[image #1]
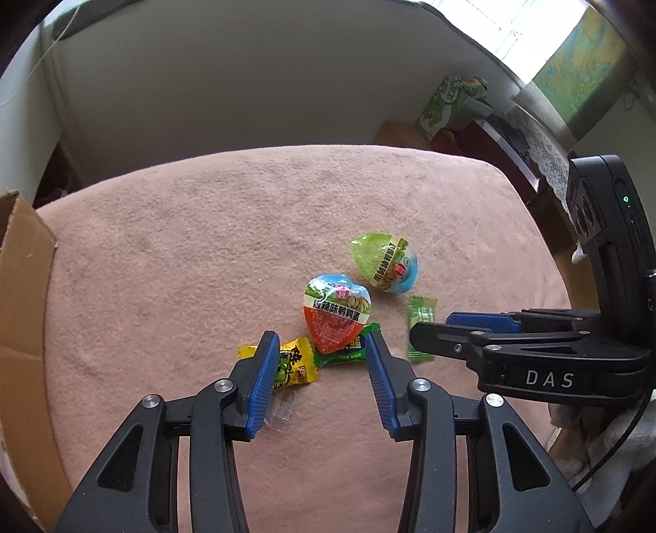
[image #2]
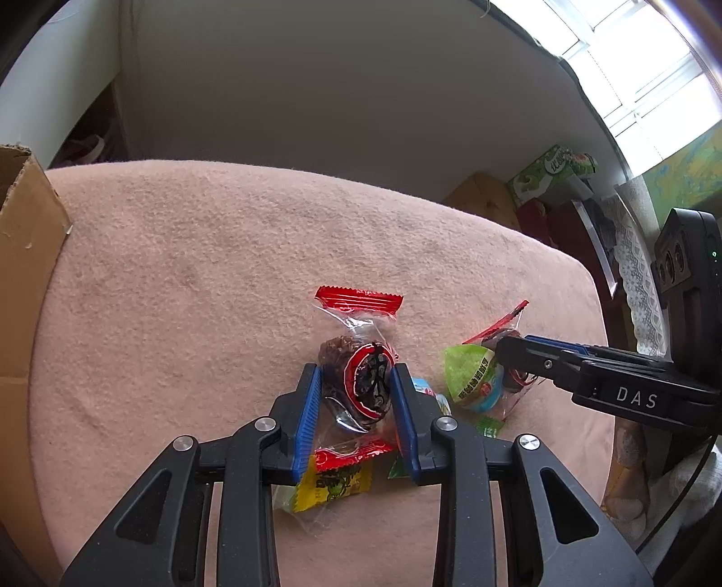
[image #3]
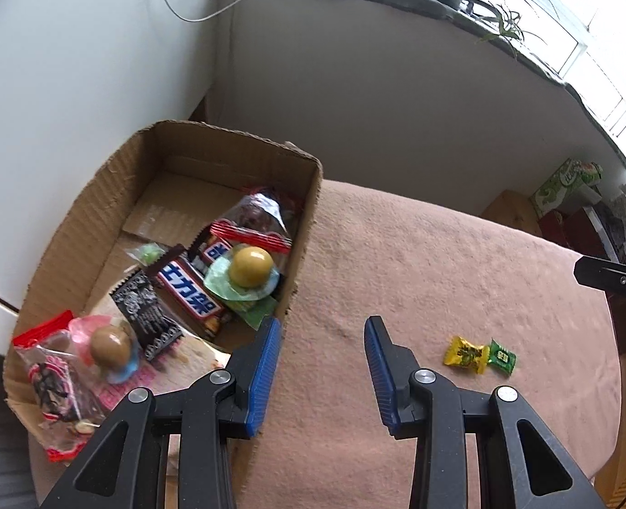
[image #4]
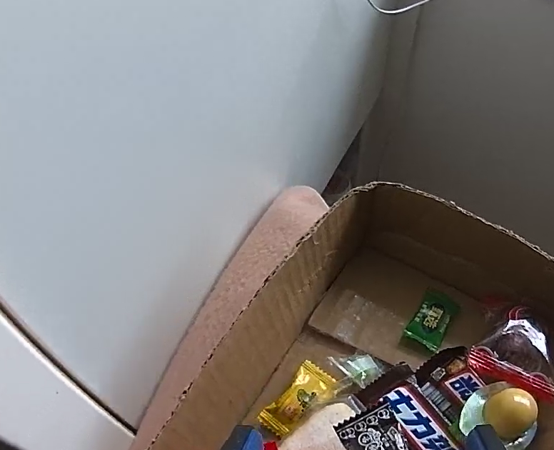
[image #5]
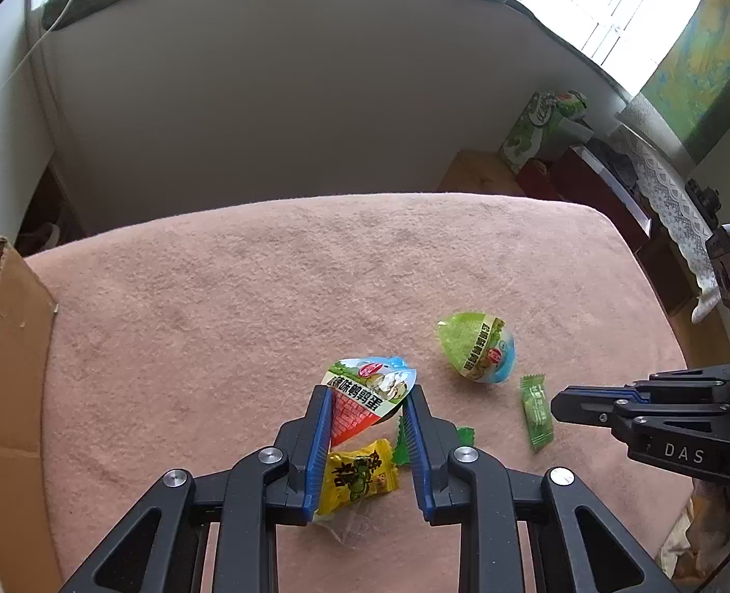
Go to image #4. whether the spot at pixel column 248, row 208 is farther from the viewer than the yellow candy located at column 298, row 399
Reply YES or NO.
YES
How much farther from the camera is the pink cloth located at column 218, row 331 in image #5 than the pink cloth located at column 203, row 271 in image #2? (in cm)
3.1 cm
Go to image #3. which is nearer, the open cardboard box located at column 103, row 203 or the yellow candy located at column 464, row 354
the open cardboard box
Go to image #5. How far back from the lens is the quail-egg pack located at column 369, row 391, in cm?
11.0 cm
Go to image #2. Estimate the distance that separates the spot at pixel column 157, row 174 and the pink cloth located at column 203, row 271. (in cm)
7.6 cm
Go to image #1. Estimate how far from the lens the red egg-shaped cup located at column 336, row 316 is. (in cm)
14.1 cm
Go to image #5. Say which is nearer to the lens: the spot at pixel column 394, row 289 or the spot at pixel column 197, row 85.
the spot at pixel column 394, row 289
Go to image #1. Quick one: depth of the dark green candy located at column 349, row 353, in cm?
14.7 cm
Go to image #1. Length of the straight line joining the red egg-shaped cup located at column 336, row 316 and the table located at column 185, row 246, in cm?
10.8 cm
